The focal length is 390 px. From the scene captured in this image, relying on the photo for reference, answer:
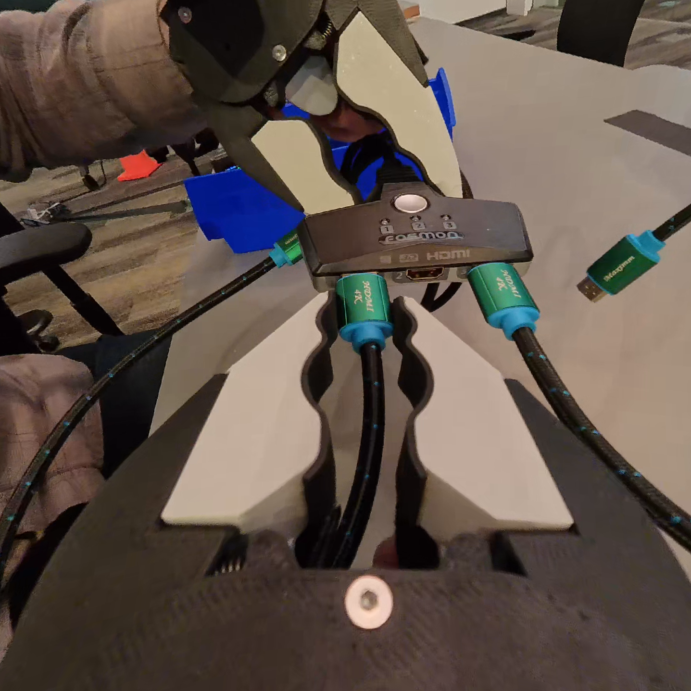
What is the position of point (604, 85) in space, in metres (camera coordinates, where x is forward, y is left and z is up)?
(0.574, -0.409, 0.408)

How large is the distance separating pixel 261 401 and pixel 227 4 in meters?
0.176

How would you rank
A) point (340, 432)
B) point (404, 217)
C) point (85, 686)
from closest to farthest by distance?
point (85, 686)
point (404, 217)
point (340, 432)

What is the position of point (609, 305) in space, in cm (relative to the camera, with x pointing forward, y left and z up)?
(28.6, -20.5, 3.1)

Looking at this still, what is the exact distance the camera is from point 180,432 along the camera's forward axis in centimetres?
8.2

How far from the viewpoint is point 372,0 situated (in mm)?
156

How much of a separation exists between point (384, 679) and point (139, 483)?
0.166 feet

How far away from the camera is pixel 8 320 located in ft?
1.674

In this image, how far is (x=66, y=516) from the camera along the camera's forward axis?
1.065 ft

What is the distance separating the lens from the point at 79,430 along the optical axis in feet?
1.162

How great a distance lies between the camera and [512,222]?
16.0cm

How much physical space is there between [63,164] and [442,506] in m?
0.432

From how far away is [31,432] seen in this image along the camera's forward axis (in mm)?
311

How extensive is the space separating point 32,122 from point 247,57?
0.248 metres

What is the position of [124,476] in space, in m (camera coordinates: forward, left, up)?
(0.073, 0.039, -0.023)

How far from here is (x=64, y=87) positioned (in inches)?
11.19

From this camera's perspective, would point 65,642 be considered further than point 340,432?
No

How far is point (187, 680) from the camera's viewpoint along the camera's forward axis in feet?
0.148

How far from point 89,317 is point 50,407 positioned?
1.446 feet

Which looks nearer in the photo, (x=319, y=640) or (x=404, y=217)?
(x=319, y=640)

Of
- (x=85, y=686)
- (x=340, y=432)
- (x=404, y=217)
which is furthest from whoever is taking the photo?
(x=340, y=432)
